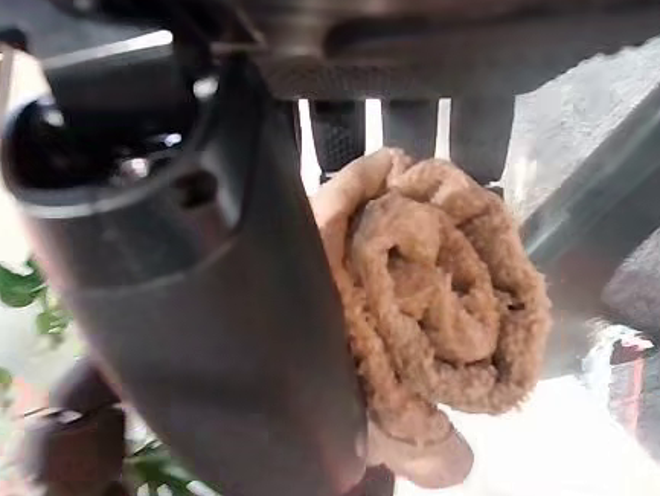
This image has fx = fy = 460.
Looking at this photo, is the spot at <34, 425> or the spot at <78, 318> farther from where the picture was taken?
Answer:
spot at <34, 425>
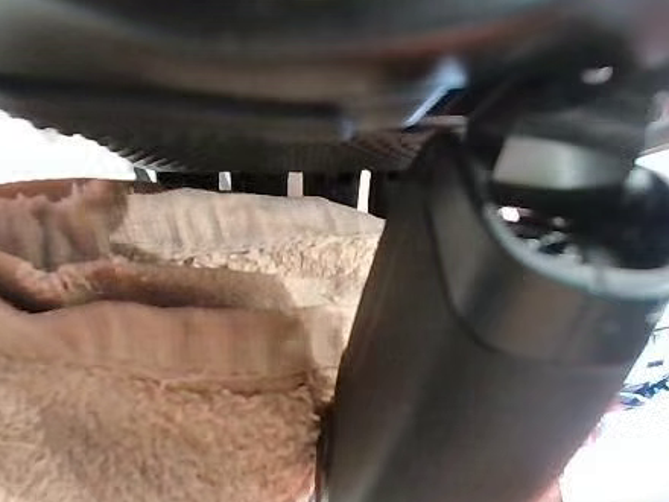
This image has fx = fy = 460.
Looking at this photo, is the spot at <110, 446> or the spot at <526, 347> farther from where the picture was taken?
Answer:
spot at <110, 446>
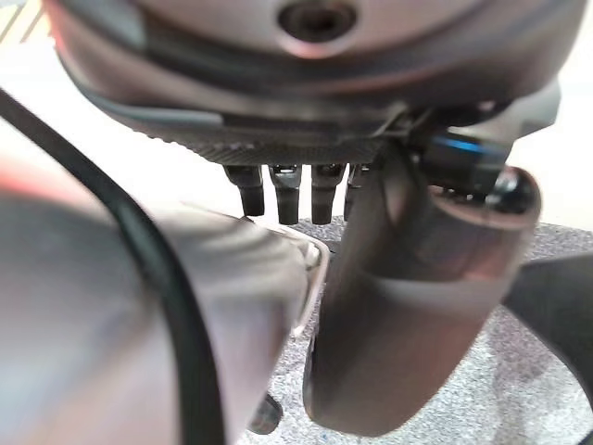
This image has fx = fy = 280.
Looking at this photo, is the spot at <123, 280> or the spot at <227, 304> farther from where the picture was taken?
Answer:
spot at <227, 304>
